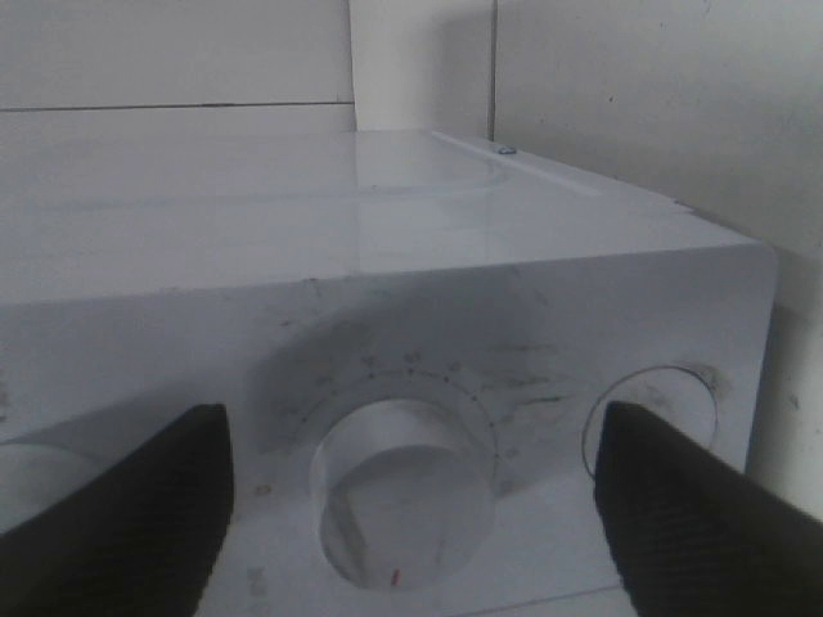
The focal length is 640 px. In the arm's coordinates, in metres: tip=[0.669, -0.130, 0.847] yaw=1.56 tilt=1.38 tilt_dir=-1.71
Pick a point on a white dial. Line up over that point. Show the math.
White dial: at (404, 481)
Where the gripper would land: (412, 450)
Error right in the image ~ -0.004 m
Error up in the image ~ -0.009 m
Image right, in the arm's axes = (cos(yaw), sin(yaw)) = (cos(1.56), sin(1.56)) = (0.011, 1.000)
Image up, in the arm's axes = (-sin(yaw), cos(yaw)) = (-1.000, 0.011)
Move = error right * image right + error up * image up = -0.004 * (0.011, 1.000) + (-0.009) * (-1.000, 0.011) = (0.009, -0.004) m
Target = tip + move = (0.669, -0.130) + (0.009, -0.004) = (0.678, -0.134) m
Length of the move = sqrt(0.009**2 + (-0.004)**2) = 0.010 m
Lined up before the move (within 0.02 m)? 0.010 < 0.02, so yes
